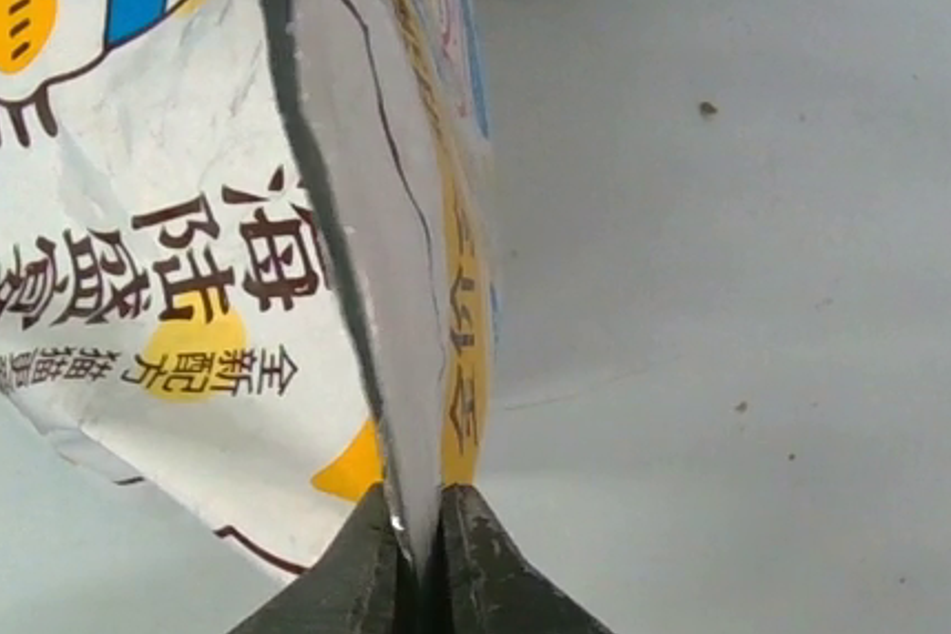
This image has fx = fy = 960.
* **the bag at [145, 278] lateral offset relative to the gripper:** left 6 cm
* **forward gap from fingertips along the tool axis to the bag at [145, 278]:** 6 cm
